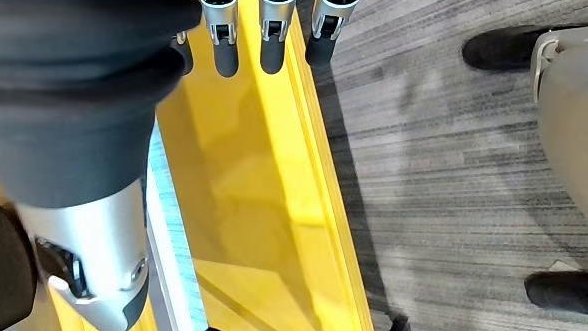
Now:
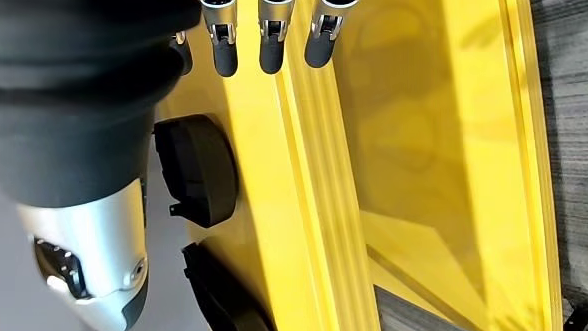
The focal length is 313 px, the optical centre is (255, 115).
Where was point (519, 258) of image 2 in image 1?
[334, 290]
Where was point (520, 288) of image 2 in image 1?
[339, 317]
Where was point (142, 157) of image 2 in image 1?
on the gripper
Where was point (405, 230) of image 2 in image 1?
[256, 279]
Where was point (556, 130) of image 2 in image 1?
[356, 174]
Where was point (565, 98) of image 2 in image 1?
[357, 150]
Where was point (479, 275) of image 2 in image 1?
[311, 311]
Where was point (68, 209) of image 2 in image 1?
on the gripper
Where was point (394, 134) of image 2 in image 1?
[238, 189]
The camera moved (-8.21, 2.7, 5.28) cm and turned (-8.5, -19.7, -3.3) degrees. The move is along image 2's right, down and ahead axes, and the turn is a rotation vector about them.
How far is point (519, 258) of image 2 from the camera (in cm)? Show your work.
Same point in image 1: (334, 290)
Lens distortion: small
Without the rotation = (334, 290) rotated by (8.5, 19.7, 3.3) degrees = (443, 262)
Shift in x = 443 - 519 = -76 px
Pixels from centre = 443 - 255 = 188 px
Depth = (focal length * move right - pixels from centre * move ahead) / shift = (313 * (-8.21) - 188 * 5.28) / (-76) = (-2569.73 - 992.64) / (-76) = -3562.37 / (-76) = 46.9 cm
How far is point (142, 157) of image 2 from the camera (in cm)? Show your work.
Same point in image 1: it moves with the camera, so can't triangulate
Depth by eye ~ 7.0 cm
